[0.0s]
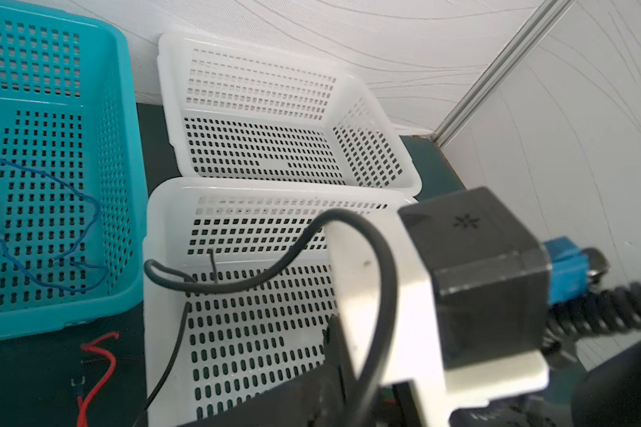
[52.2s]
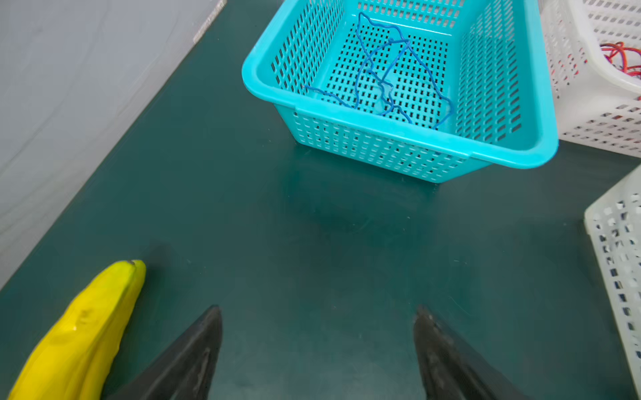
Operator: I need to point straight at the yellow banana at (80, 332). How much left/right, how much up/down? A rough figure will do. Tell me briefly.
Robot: 7 in left and 3 in down, then it's aligned.
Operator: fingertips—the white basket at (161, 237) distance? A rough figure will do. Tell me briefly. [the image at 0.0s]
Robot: I'd put it at 10 in.
